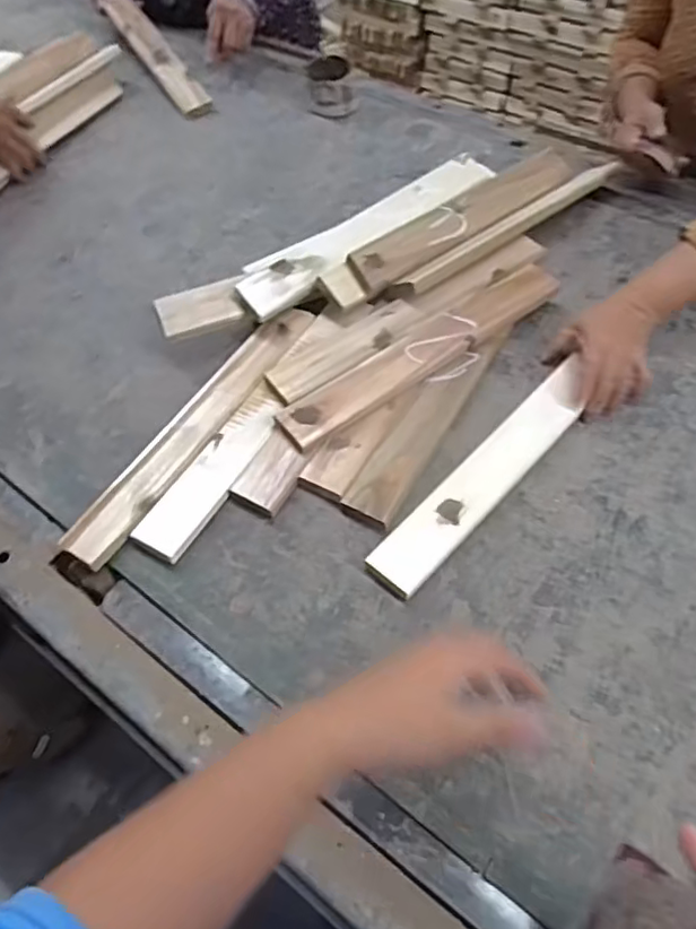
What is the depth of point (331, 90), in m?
1.03
